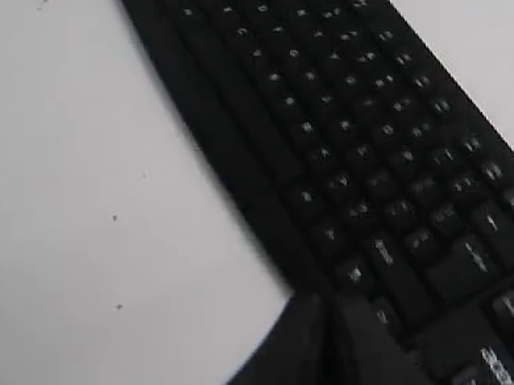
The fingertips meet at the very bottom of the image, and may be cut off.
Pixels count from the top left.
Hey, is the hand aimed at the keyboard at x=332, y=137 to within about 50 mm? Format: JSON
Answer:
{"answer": true}
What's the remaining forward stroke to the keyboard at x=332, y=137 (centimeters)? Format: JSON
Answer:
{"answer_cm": 24.2}
